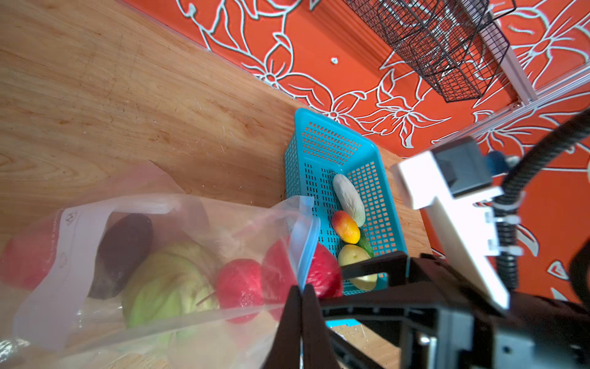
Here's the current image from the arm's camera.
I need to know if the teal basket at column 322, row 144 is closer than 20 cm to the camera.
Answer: no
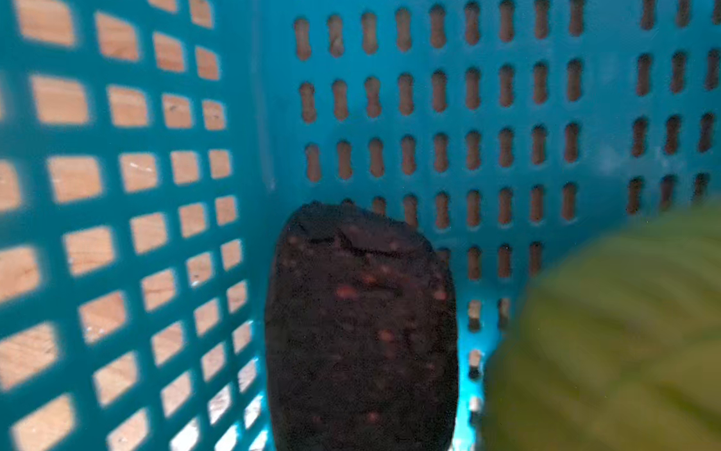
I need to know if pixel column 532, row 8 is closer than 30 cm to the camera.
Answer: yes
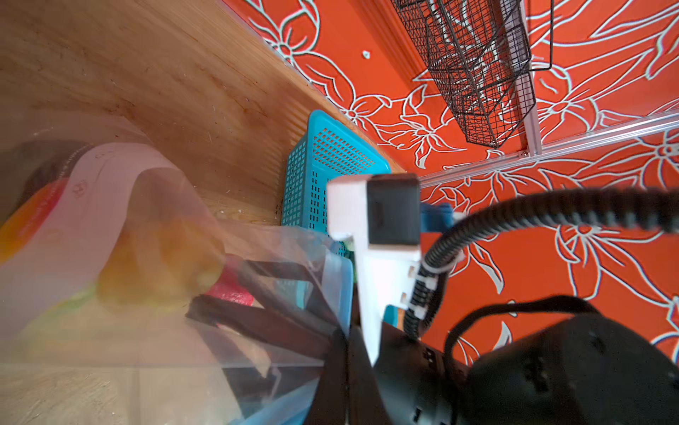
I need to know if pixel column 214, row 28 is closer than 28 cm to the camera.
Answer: no
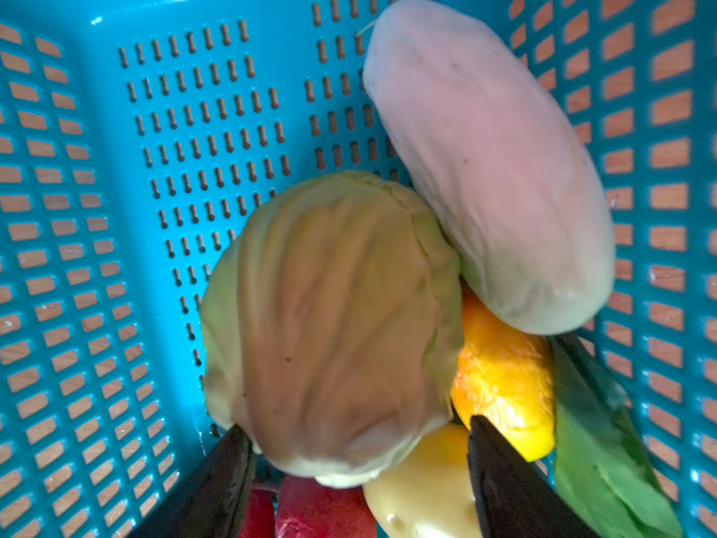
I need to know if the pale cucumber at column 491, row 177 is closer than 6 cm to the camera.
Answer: no
